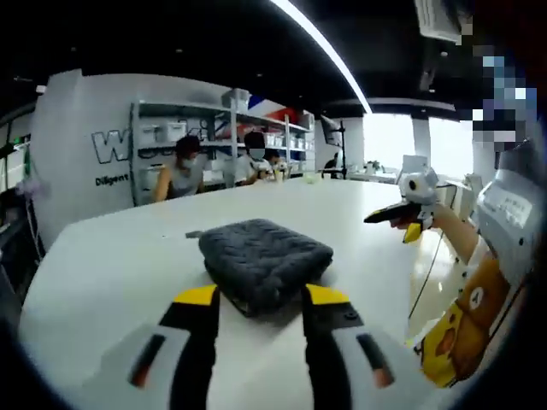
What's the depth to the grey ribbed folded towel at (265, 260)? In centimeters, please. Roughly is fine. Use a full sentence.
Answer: In this image, the depth of the grey ribbed folded towel at (265, 260) is roughly 24 centimeters.
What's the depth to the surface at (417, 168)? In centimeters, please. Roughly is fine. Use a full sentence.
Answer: In this image, the depth of the surface at (417, 168) is roughly 388 centimeters.
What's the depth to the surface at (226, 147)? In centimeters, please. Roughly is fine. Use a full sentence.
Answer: In this image, the depth of the surface at (226, 147) is roughly 354 centimeters.
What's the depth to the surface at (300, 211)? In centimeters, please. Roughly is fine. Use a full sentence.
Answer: In this image, the depth of the surface at (300, 211) is roughly 71 centimeters.
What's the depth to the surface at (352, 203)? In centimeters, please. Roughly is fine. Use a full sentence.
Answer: In this image, the depth of the surface at (352, 203) is roughly 80 centimeters.
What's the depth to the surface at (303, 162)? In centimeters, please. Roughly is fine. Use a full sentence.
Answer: In this image, the depth of the surface at (303, 162) is roughly 520 centimeters.
